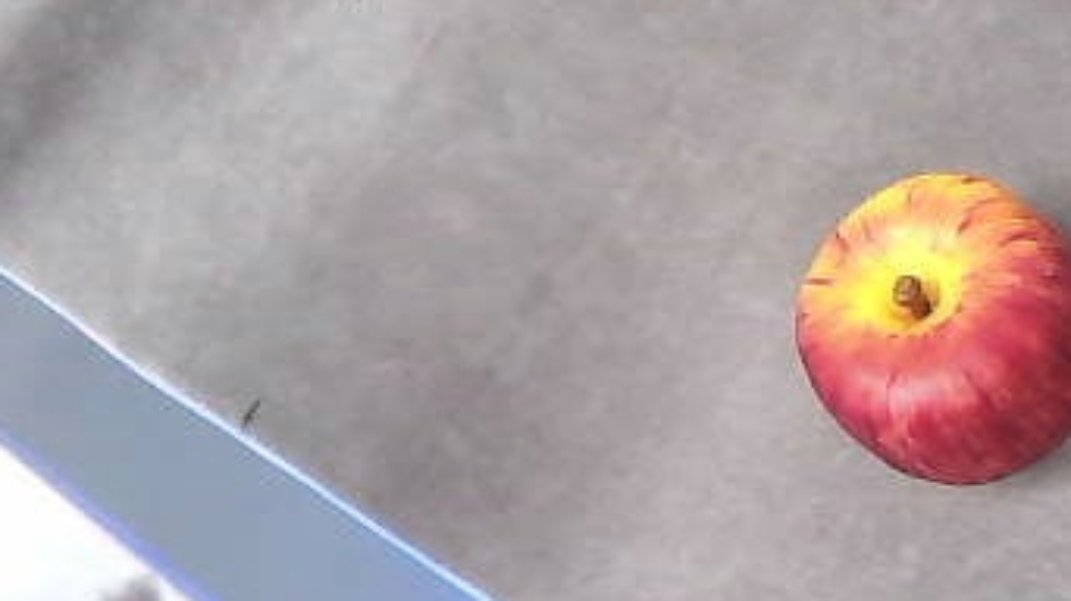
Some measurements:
Input: From where the camera stands, is the apple seen at [950, 327] or the table seen at [577, 23] closer?
Output: Comparing the apple seen at [950, 327] and the table seen at [577, 23], the smaller distance from the camera belongs to the apple.
Input: How broad is the apple seen at [950, 327]?
Output: To fit around the apple seen at [950, 327], the fingers should spread 7.3 cm.
Input: how far between the table seen at [577, 23] and the apple seen at [950, 327]
Output: From the table seen at [577, 23] to the apple seen at [950, 327] it is 20.4 cm.
